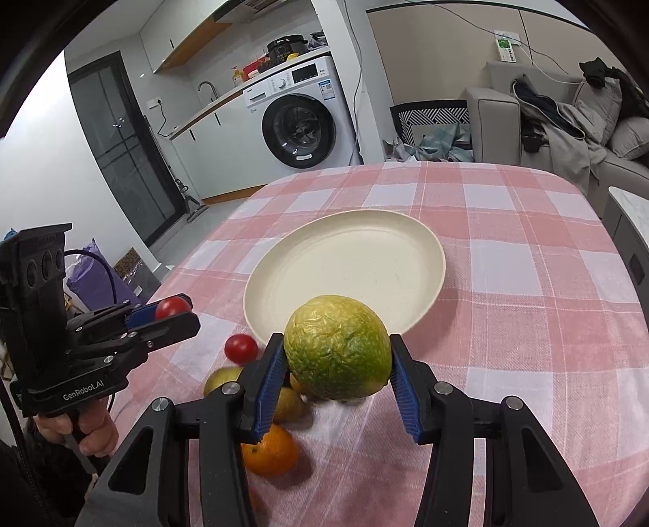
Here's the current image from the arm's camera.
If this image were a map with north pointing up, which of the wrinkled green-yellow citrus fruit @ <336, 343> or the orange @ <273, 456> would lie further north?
the wrinkled green-yellow citrus fruit
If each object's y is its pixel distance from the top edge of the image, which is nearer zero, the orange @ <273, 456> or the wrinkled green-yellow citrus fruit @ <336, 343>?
the wrinkled green-yellow citrus fruit
